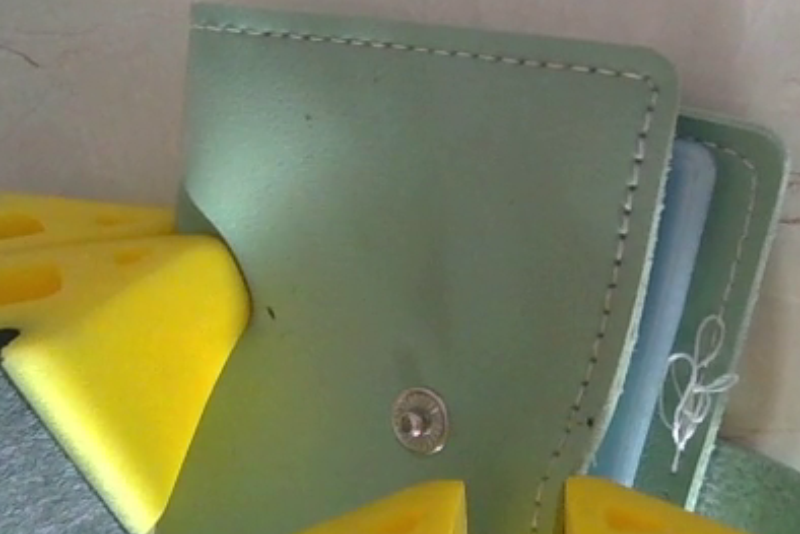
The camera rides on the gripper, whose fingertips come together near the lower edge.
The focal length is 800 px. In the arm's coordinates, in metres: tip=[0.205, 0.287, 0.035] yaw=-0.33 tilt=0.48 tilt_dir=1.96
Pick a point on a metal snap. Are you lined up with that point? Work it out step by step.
Metal snap: pixel (421, 419)
Where the gripper would land: (526, 495)
Offset right in the image ≈ -0.015 m
Offset up in the image ≈ 0.007 m
Image right, in the arm's axes = (cos(yaw), sin(yaw)) = (cos(-0.33), sin(-0.33)) = (0.946, -0.324)
Image up, in the arm's axes = (-sin(yaw), cos(yaw)) = (0.324, 0.946)
Move = offset right × image right + offset up × image up = -0.015 × (0.946, -0.324) + 0.007 × (0.324, 0.946) = (-0.012, 0.011) m
New position = tip + move = (0.205, 0.287) + (-0.012, 0.011) = (0.193, 0.298) m
Length of the move = √((-0.012)² + 0.011²) = 0.016 m
Lined up (within 0.02 m)? 0.016 < 0.02, so yes
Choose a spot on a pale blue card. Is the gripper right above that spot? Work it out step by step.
Pale blue card: pixel (662, 321)
Where the gripper would land: (526, 495)
Offset right in the image ≈ 0.016 m
Offset up in the image ≈ 0.021 m
Image right, in the arm's axes = (cos(yaw), sin(yaw)) = (cos(-0.33), sin(-0.33)) = (0.946, -0.324)
Image up, in the arm's axes = (-sin(yaw), cos(yaw)) = (0.324, 0.946)
Move = offset right × image right + offset up × image up = 0.016 × (0.946, -0.324) + 0.021 × (0.324, 0.946) = (0.022, 0.015) m
New position = tip + move = (0.205, 0.287) + (0.022, 0.015) = (0.227, 0.302) m
Length of the move = √(0.022² + 0.015²) = 0.027 m
Lined up (within 0.02 m)? 0.027 ≥ 0.02, so no
